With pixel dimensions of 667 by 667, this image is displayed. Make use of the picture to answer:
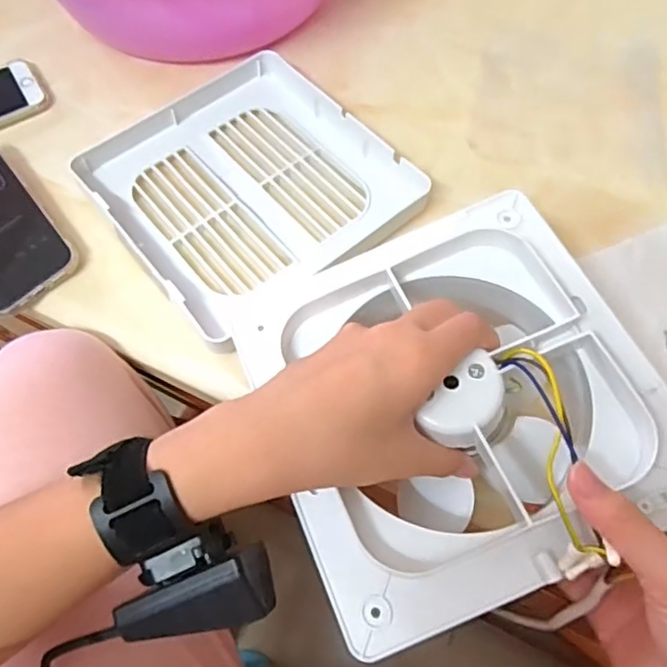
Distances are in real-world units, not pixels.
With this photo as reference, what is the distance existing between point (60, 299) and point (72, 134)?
16.0 centimetres

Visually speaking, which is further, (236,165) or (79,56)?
(79,56)

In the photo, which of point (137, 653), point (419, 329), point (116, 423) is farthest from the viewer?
point (116, 423)

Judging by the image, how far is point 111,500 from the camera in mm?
254

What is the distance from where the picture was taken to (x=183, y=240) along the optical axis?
441 millimetres

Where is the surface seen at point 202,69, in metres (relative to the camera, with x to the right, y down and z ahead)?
(-0.116, -0.233, 0.517)

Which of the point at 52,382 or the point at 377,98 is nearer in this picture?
the point at 52,382

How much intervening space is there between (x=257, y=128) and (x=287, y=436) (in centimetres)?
31.3

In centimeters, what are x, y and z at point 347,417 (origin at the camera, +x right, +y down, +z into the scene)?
(0.6, 3.6, 27.2)

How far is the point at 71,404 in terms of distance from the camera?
39.5 cm

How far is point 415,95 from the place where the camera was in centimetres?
51.7

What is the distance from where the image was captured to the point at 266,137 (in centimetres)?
48.6

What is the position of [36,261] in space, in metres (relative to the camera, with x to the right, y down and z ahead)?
(-0.218, -0.053, 0.428)

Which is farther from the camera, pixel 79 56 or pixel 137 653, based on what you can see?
pixel 79 56

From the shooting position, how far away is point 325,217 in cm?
45.3

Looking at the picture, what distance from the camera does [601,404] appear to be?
32.0 centimetres

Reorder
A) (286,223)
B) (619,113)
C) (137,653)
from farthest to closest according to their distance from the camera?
(619,113), (286,223), (137,653)

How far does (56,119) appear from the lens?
1.634 ft

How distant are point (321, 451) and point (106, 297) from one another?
9.81 inches

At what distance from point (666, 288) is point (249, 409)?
323 mm

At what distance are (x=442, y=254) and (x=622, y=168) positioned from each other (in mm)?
226

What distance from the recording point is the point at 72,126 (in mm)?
498

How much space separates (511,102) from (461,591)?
0.394 meters
